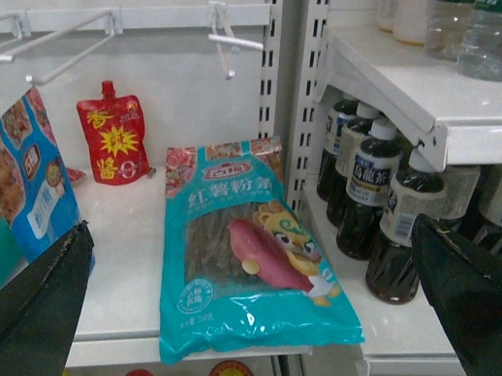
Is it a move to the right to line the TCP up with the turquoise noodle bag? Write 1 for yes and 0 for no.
1
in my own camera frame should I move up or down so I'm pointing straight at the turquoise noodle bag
Down.
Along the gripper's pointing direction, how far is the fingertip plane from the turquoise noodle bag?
Approx. 21.1 centimeters.
